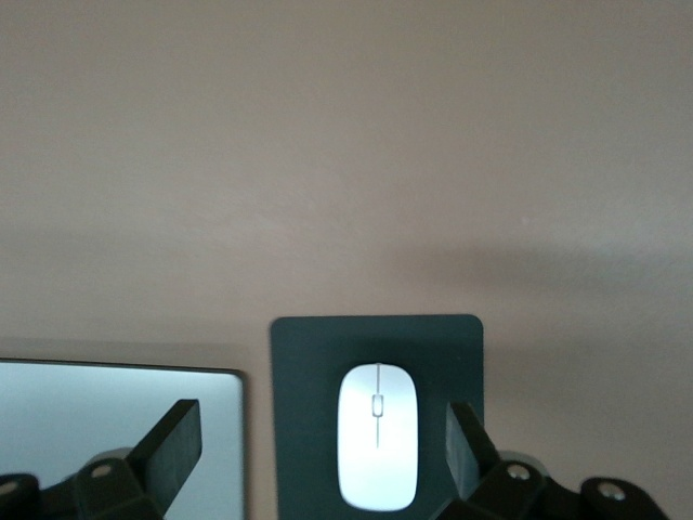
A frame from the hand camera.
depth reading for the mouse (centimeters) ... 30.8
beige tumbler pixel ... No beige tumbler visible.
